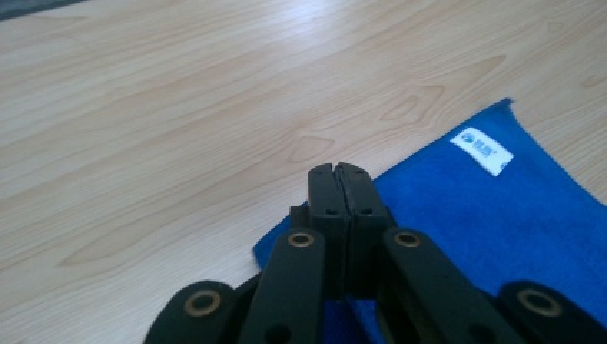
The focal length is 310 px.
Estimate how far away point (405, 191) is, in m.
0.182
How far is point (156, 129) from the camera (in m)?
0.187
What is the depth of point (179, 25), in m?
0.227
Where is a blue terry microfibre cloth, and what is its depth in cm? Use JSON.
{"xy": [514, 224], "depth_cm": 18.0}
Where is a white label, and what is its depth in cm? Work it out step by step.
Location: (491, 155)
Edge pixels: (461, 131), (504, 166)
Span in the image = √((504 − 461)² + (166 − 131)²) = 55 px
Actual span ≈ 3.5 cm
Depth = focal length × actual span ÷ span in the image = 310 × 3.5 ÷ 55 = 19.7 cm
